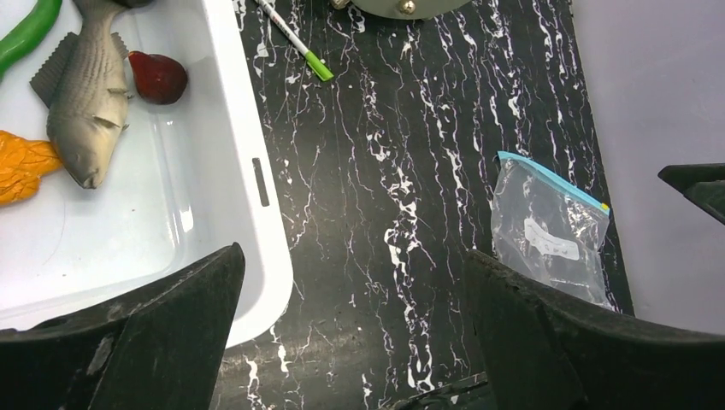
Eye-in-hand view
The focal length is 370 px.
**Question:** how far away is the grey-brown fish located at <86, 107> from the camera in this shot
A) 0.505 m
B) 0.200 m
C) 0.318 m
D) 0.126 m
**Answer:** C)

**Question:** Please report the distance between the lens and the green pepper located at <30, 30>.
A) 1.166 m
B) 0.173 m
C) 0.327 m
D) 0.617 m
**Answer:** C)

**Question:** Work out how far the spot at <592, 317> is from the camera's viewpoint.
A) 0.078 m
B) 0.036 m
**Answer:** A)

